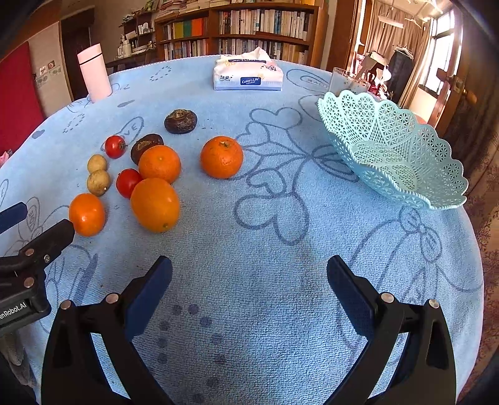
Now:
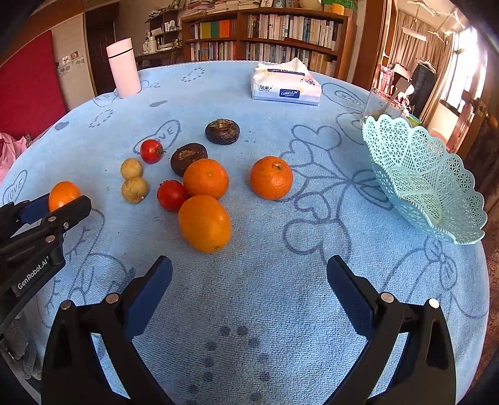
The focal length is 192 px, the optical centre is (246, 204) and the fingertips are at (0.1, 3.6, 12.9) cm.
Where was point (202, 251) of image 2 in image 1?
[152, 231]
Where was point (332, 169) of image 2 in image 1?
[290, 146]
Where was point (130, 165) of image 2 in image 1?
[95, 161]
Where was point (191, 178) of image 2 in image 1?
[144, 164]
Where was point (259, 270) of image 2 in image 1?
[208, 246]
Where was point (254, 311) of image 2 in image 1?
[204, 288]
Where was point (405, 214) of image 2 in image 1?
[373, 184]
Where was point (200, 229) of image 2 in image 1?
[147, 209]
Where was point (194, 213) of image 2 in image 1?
[142, 195]
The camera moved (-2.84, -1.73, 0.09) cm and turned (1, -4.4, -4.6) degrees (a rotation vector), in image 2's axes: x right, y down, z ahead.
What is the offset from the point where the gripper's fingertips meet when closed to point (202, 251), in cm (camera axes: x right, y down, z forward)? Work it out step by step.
Same point in image 1: (152, 231)
Lens distortion: too large to triangulate
Estimated depth ≈ 13.2 cm
Right of the camera ≈ -3.2 cm
Down from the camera ≈ 3.4 cm
Offset = (right, down, depth) - fingertips = (-3.2, 3.4, 13.2) - (0.1, 3.6, 12.9) = (-3.3, -0.2, 0.3) cm
Between the fingers? maybe
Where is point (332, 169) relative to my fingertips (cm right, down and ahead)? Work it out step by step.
Same point in image 1: (290, 146)
Lens distortion: too large to triangulate
Estimated depth ≈ 20.2 cm
Right of the camera ≈ 9.8 cm
Down from the camera ≈ -4.0 cm
Offset = (right, down, depth) - fingertips = (9.8, -4.0, 20.2) - (0.1, 3.6, 12.9) = (9.7, -7.6, 7.3) cm
Between the fingers? no
